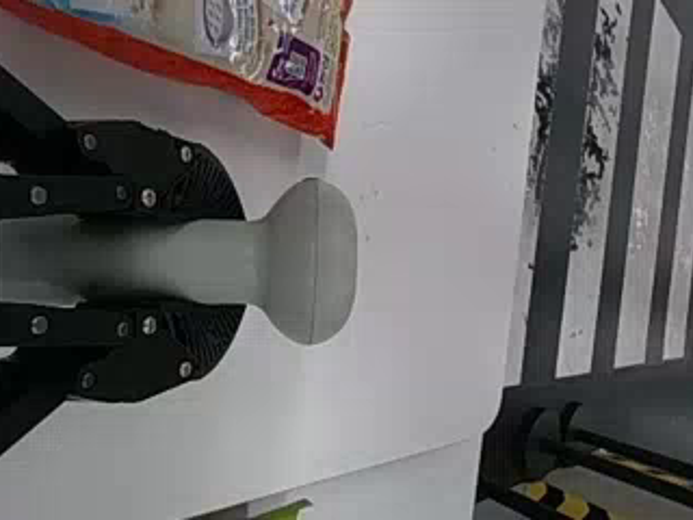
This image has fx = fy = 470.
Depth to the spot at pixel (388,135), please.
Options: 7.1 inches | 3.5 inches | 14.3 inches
14.3 inches
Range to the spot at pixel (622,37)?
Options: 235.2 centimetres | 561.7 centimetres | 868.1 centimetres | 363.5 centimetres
235.2 centimetres
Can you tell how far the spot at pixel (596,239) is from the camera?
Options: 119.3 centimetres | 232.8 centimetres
232.8 centimetres
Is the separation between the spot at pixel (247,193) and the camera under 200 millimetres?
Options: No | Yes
No
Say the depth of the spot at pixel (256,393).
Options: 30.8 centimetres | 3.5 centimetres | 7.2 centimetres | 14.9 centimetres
30.8 centimetres
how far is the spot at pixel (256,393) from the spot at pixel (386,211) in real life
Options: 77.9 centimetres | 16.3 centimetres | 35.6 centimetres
16.3 centimetres
